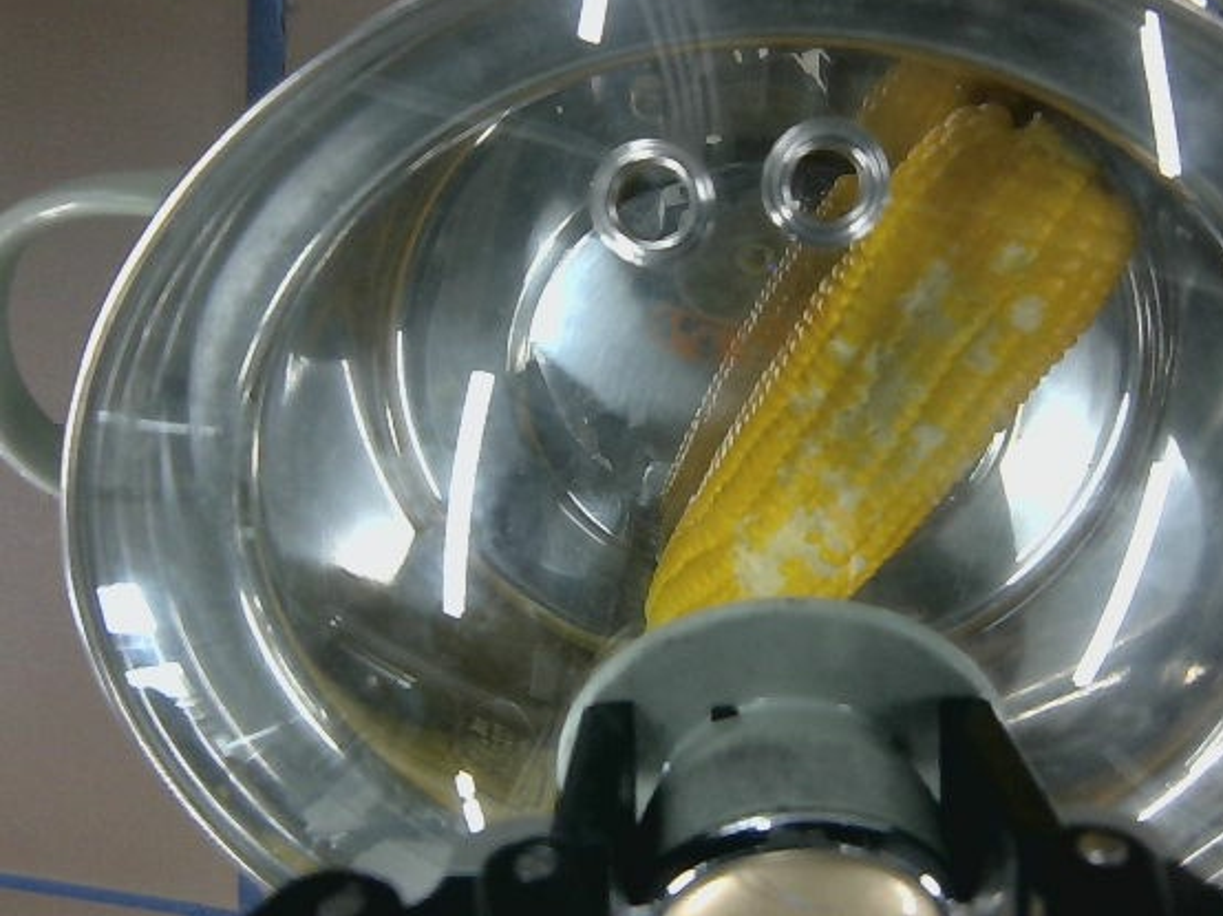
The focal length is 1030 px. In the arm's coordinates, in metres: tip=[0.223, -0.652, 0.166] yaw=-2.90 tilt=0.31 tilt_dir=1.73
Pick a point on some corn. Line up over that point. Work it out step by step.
Corn: at (998, 250)
Going straight down, the gripper lands at: (770, 504)
Error right in the image ≈ 0.044 m
Error up in the image ≈ 0.060 m
Image right, in the arm's axes = (cos(yaw), sin(yaw)) = (cos(-2.90), sin(-2.90)) = (-0.971, -0.239)
Image up, in the arm's axes = (-sin(yaw), cos(yaw)) = (0.239, -0.971)
Move = error right · image right + error up · image up = 0.044 · (-0.971, -0.239) + 0.060 · (0.239, -0.971) = (-0.028, -0.069) m
Goal = tip + move = (0.223, -0.652) + (-0.028, -0.069) = (0.195, -0.721) m
Length of the move = √((-0.028)² + (-0.069)²) = 0.074 m
Lined up before moving (within 0.02 m)? 0.074 ≥ 0.02, so no
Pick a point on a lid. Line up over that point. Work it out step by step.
Lid: at (444, 345)
Going straight down, the gripper lands at: (770, 504)
Error right in the image ≈ -0.083 m
Error up in the image ≈ 0.022 m
Image right, in the arm's axes = (cos(yaw), sin(yaw)) = (cos(-2.90), sin(-2.90)) = (-0.971, -0.239)
Image up, in the arm's axes = (-sin(yaw), cos(yaw)) = (0.239, -0.971)
Move = error right · image right + error up · image up = -0.083 · (-0.971, -0.239) + 0.022 · (0.239, -0.971) = (0.086, -0.002) m
Goal = tip + move = (0.223, -0.652) + (0.086, -0.002) = (0.309, -0.654) m
Length of the move = √(0.086² + (-0.002)²) = 0.086 m
Lined up before moving (within 0.02 m)? 0.086 ≥ 0.02, so no
